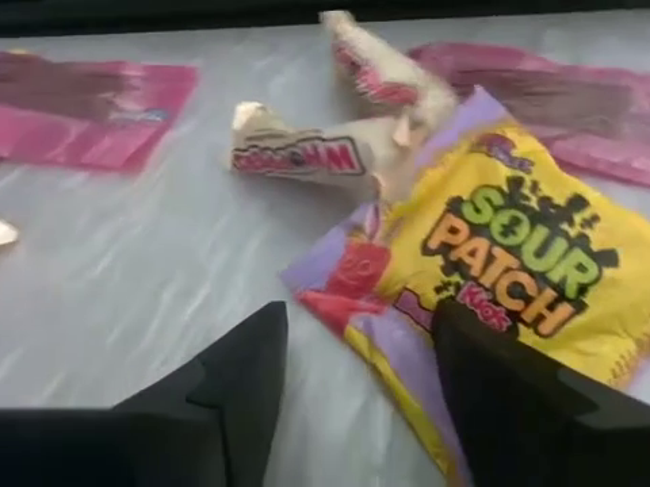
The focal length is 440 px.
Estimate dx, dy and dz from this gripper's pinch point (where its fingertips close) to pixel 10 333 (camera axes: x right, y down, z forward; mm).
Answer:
(-93, 4, 5)

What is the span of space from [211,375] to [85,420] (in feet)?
0.109

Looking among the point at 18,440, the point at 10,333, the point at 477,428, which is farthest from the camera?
the point at 10,333

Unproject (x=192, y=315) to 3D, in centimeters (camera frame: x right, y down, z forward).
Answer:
(-3.2, 1.7, 10.5)

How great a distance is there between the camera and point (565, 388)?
6.6 cm

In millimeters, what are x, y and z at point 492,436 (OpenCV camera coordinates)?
(30, 35, 78)

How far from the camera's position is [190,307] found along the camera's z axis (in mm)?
106

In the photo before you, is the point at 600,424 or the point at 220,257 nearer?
the point at 600,424

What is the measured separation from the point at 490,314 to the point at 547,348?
0.013m

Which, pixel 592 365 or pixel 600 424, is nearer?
pixel 600 424

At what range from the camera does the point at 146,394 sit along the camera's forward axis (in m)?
0.062

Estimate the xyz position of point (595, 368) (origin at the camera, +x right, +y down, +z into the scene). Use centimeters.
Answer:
(5.4, 2.5, 8.7)

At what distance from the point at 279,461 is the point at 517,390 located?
46 mm

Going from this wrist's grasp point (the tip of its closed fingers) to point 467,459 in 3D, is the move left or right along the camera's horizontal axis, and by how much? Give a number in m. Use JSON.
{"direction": "right", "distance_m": 0.019}

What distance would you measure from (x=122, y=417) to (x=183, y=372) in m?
0.035

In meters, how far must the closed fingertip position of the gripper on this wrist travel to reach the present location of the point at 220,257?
0.041

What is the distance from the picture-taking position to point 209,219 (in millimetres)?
122

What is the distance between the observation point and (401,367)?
0.092 meters

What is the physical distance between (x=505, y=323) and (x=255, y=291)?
0.057m

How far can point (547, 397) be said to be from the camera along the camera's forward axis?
6.4 cm

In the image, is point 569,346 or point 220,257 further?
point 220,257

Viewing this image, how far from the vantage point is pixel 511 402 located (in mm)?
72

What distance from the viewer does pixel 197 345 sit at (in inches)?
3.95

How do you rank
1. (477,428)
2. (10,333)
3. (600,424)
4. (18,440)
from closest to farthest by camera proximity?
(18,440), (600,424), (477,428), (10,333)

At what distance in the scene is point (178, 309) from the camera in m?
0.107
